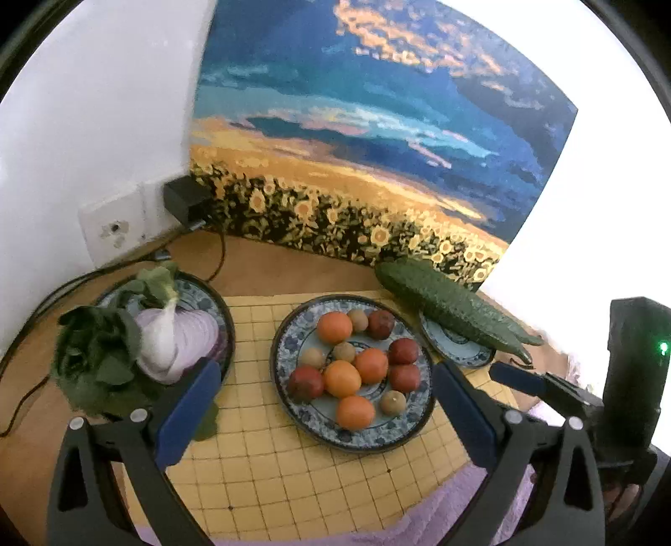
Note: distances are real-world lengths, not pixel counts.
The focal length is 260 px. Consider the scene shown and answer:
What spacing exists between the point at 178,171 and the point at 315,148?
0.597 ft

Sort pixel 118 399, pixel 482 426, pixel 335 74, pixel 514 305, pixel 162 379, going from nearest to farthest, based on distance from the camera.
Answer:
pixel 482 426, pixel 118 399, pixel 162 379, pixel 335 74, pixel 514 305

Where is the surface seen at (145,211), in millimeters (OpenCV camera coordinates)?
(-233, -98, 265)

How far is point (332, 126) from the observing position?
0.247 m

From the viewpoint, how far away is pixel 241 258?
32.8 cm

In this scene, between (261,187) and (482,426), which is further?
(261,187)

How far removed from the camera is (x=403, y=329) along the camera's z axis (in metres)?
0.288

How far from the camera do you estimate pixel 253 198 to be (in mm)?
313

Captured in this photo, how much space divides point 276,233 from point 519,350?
39.0 centimetres

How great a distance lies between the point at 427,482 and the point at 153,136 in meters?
0.473

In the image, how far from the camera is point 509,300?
0.392 meters

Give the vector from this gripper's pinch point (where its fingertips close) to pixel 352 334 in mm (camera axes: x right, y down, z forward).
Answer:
(31, 17, 146)

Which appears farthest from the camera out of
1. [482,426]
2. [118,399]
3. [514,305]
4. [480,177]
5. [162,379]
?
[514,305]

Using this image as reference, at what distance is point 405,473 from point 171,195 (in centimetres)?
39.9

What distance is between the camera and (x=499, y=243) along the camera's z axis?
33.3cm

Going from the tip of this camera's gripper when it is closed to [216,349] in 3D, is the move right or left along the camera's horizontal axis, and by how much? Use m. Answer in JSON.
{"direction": "left", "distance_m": 0.083}

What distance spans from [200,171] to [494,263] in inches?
18.32

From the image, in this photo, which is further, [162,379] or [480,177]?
[480,177]

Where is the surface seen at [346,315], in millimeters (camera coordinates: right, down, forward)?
(22, 29, 257)

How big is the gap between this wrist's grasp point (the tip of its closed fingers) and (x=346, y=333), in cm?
11.9

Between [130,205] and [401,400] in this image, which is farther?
[130,205]

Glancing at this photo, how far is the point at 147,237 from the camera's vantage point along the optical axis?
0.286 metres

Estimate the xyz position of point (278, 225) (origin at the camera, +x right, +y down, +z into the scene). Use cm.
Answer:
(-6.2, -8.3, 34.0)

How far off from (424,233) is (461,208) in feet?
0.217

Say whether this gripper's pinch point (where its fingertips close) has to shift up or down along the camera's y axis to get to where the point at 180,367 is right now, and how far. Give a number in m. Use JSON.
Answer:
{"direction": "down", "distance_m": 0.023}

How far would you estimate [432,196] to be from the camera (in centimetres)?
29.7

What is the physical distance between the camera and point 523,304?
38.2cm
